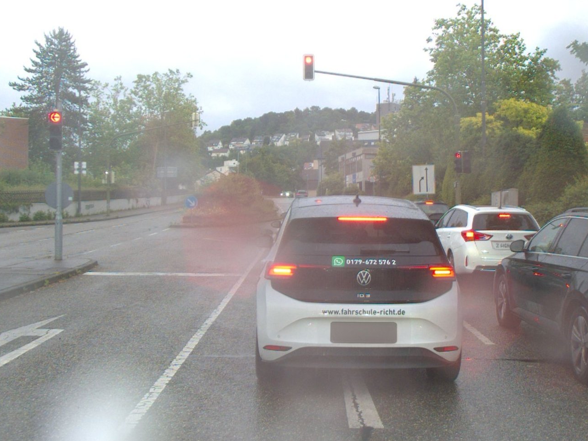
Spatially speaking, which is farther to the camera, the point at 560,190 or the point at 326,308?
the point at 560,190

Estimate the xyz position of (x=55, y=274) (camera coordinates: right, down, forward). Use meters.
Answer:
(-4.37, 0.94, 13.75)

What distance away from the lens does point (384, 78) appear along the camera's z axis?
29283mm

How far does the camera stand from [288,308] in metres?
5.80

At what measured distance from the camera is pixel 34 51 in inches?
3179

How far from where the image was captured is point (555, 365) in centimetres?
678

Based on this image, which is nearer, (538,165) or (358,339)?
(358,339)

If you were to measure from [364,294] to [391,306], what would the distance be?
0.77ft

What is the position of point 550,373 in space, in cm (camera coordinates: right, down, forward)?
(229, 130, 649)

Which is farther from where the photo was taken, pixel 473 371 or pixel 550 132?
pixel 550 132

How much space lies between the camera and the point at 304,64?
2905 cm

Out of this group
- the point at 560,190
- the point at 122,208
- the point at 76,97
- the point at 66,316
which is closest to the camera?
the point at 66,316

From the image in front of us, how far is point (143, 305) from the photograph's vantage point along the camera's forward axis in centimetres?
1074

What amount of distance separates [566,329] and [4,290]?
8392 millimetres

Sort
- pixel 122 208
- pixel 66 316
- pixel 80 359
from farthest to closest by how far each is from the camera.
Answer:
pixel 122 208 > pixel 66 316 > pixel 80 359

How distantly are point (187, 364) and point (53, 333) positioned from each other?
2384 mm

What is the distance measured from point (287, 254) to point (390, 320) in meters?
0.95

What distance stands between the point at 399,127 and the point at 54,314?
1979 inches

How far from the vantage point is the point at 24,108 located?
79864mm

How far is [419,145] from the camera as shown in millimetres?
47715

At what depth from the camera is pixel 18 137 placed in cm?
7956

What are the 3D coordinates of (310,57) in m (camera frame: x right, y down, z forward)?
(0.65, -6.16, 28.94)

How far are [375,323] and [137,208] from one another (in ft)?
206
